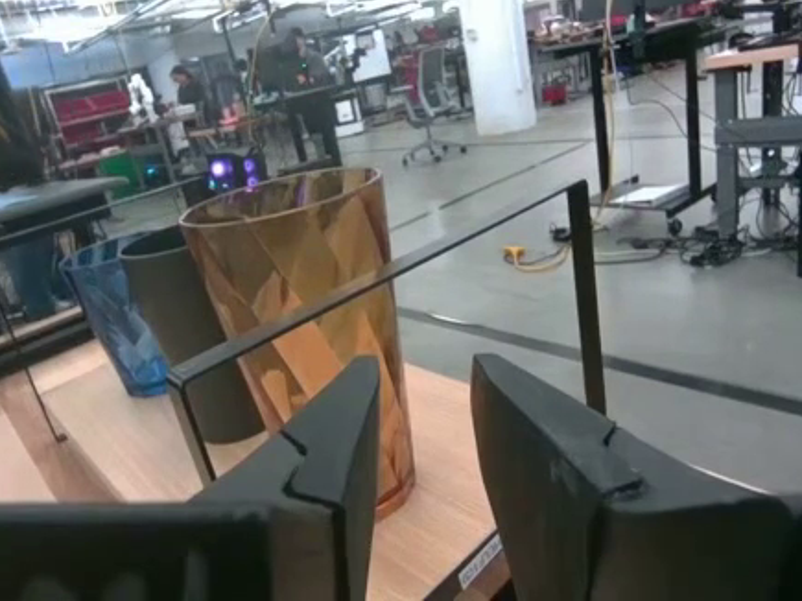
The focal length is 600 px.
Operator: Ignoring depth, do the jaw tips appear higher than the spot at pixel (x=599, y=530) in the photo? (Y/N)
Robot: Y
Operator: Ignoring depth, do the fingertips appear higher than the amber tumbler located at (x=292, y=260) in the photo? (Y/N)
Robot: N
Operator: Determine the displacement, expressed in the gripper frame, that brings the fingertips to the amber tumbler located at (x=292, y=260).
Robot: 1.6 inches left, 0.9 inches down, 4.9 inches forward
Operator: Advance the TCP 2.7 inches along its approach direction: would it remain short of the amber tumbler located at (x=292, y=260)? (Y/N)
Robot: Y
